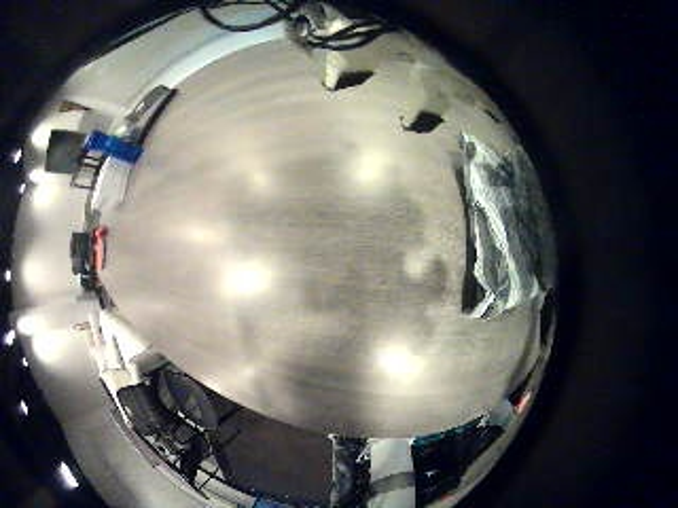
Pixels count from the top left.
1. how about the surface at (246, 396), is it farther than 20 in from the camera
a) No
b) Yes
a)
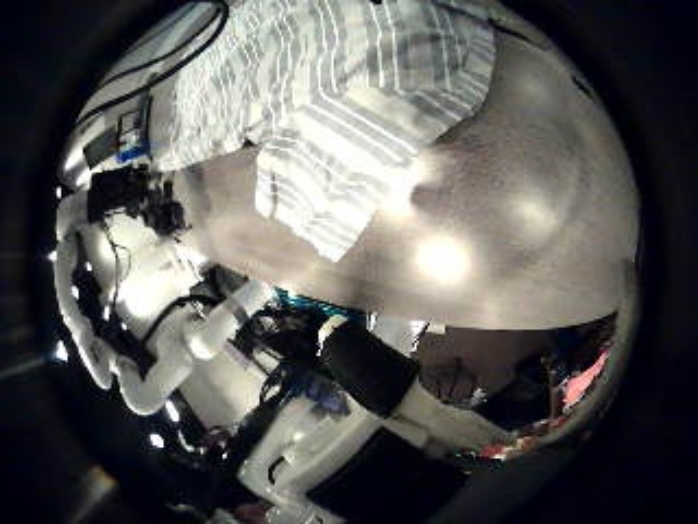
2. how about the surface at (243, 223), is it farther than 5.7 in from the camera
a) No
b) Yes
b)
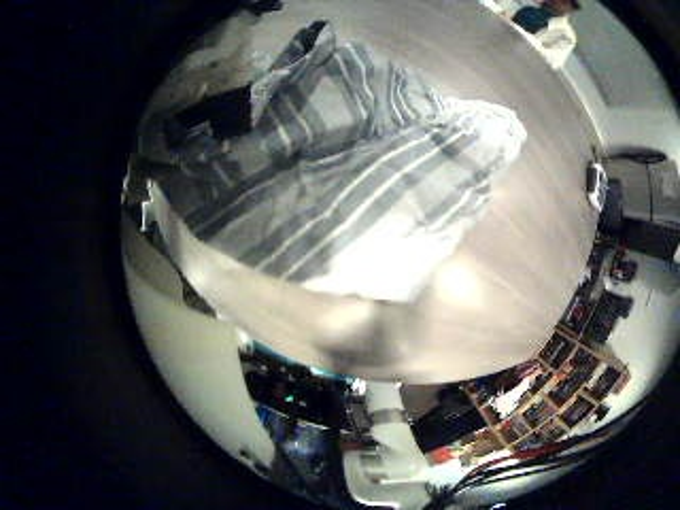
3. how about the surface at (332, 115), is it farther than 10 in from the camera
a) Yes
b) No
b)
